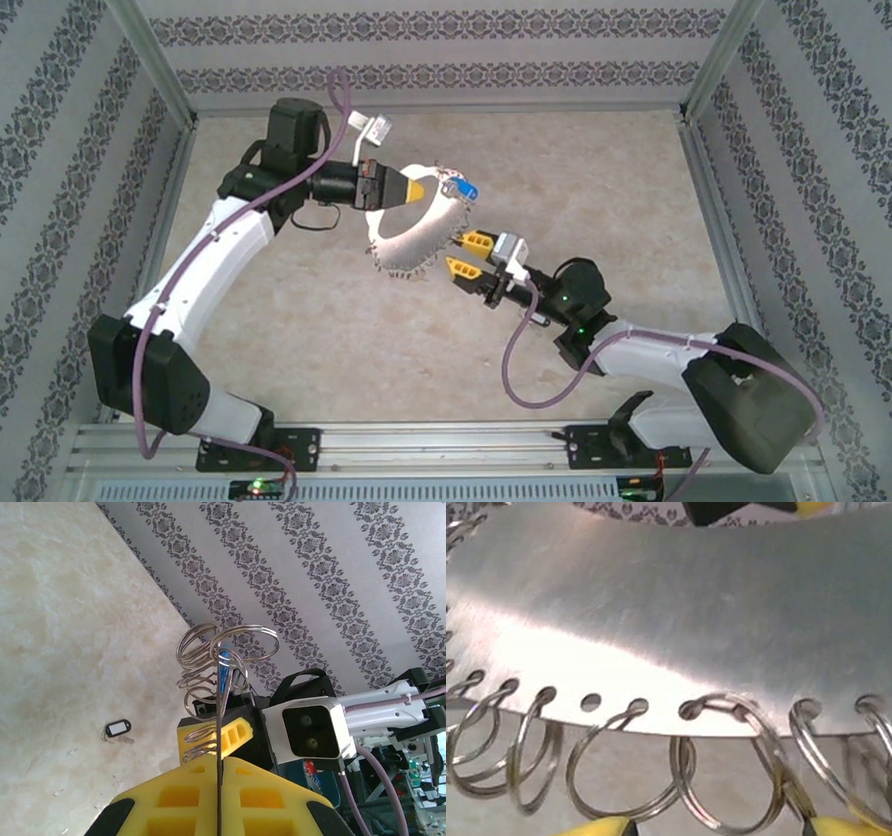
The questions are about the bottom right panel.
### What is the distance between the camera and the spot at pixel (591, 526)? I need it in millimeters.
134 mm

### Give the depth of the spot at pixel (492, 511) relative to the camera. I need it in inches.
6 in

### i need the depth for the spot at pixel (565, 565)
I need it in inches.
5 in

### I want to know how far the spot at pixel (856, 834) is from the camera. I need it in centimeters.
8 cm

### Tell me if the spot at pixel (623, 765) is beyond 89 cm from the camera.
No

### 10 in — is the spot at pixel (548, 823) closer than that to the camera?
No

